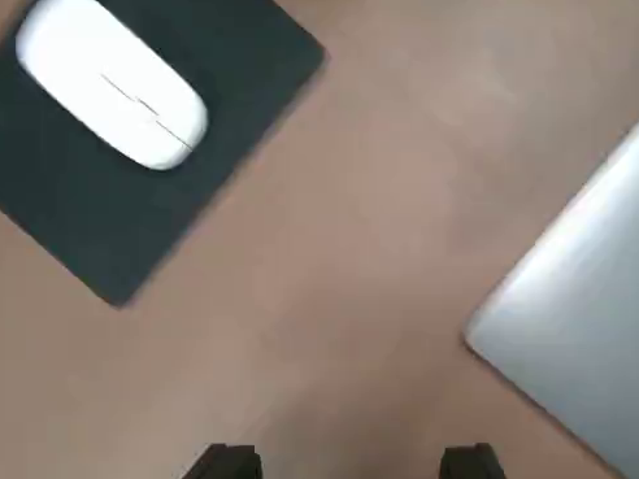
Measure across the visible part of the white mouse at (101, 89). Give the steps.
Real size ~ 5.6 cm
Edges: (76, 118), (143, 44)
Apparent size = sqrt((143 - 76)**2 + (118 - 44)**2) = 100 px
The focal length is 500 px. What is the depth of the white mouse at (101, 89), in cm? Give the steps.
Distance from the camera = focal length * real size / apparent size = 500 * 5.6 / 100 = 28.0 cm
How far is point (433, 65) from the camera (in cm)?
28.9
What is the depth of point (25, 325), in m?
0.32
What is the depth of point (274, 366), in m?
0.31
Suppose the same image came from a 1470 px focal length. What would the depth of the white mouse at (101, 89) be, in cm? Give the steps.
Distance from the camera = focal length * real size / apparent size = 1470 * 5.6 / 100 = 82.3 cm
